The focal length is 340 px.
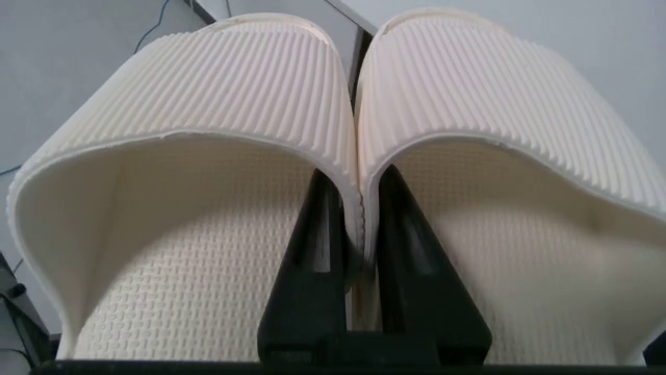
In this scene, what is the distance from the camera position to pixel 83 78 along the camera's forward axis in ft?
4.577

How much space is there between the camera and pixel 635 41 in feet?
1.349

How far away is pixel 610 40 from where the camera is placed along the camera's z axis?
416 mm

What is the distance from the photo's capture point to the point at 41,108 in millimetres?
1328

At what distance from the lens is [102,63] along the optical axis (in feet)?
4.692

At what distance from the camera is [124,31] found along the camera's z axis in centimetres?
150.4

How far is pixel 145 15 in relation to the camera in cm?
154.1

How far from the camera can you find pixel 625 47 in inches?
16.31
